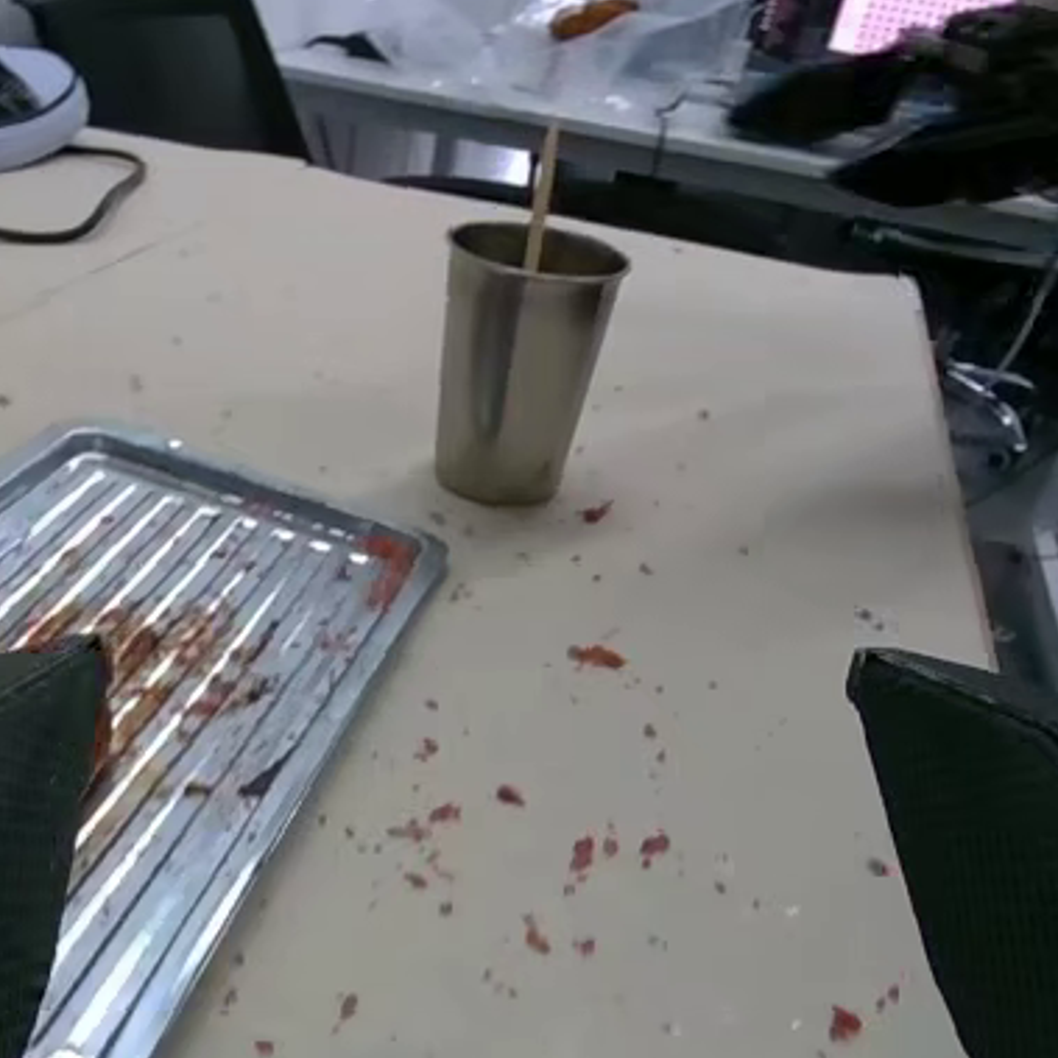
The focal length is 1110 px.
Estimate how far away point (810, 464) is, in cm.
46.7
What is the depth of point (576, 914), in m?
0.249
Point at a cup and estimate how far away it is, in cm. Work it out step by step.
Location: (523, 330)
Opposite edges: (442, 360), (592, 370)
Span in the image = sqrt((592 - 442)**2 + (370 - 360)**2) = 150 px
True span ~ 5.2 cm
Depth = focal length * true span / span in the image = 1110 * 5.2 / 150 = 38.5 cm
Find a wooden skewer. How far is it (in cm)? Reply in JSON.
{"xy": [534, 238], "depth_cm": 38.7}
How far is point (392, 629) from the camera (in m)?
0.322
